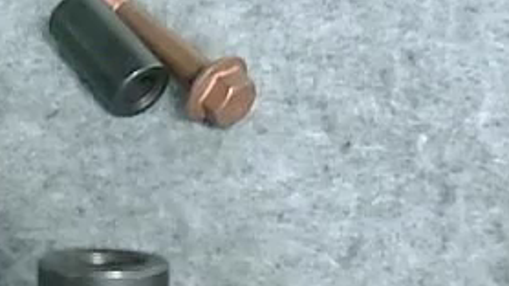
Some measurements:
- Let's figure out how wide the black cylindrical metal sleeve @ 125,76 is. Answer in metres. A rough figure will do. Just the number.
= 0.02
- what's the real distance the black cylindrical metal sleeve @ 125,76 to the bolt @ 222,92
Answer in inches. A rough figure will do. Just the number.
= 1
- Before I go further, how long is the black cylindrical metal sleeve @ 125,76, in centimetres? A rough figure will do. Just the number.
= 4
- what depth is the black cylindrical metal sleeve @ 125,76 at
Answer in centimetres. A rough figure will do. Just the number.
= 21
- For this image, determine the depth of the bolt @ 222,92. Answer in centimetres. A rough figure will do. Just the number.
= 21
